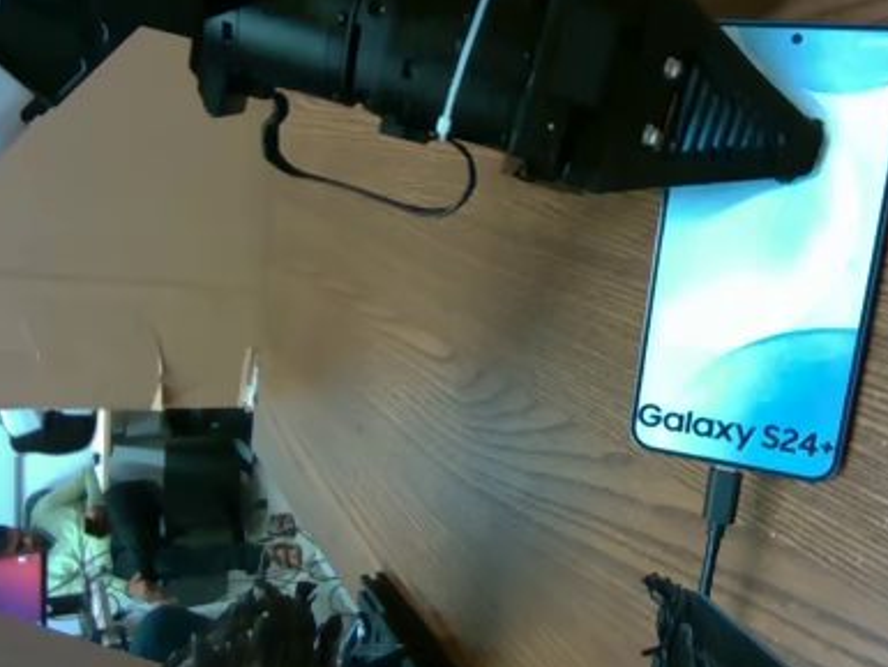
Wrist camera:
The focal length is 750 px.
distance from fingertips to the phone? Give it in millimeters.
228 mm.
